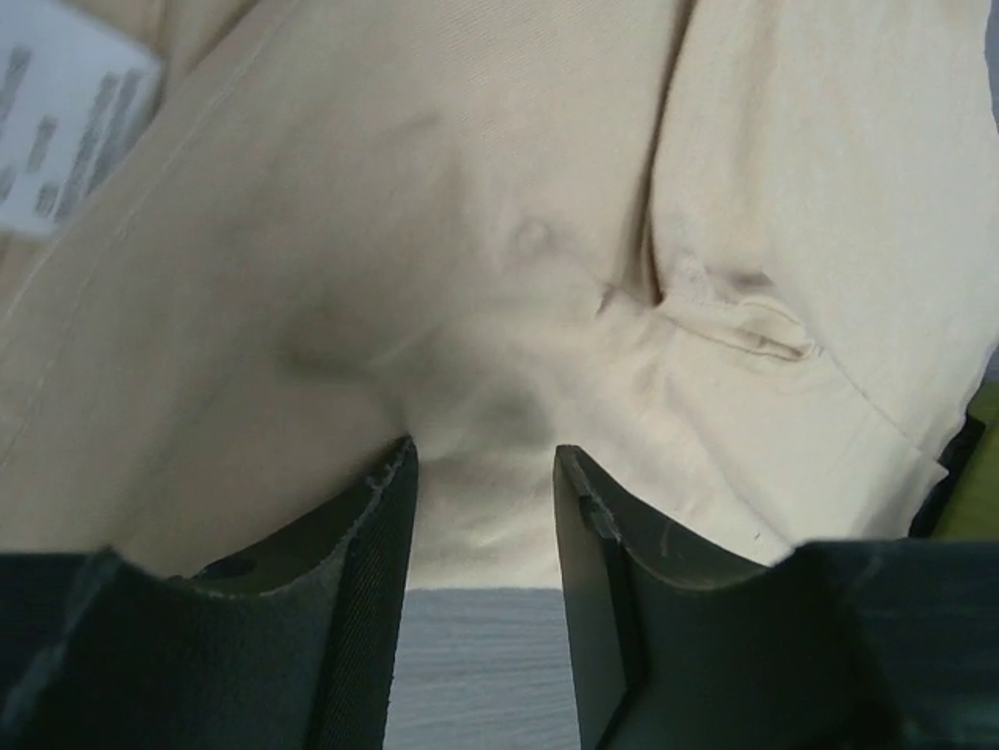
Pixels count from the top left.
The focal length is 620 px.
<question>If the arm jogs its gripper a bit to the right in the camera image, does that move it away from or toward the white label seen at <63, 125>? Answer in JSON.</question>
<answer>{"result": "away from"}</answer>
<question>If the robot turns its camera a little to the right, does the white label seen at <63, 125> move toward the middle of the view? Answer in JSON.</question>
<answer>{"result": "no"}</answer>
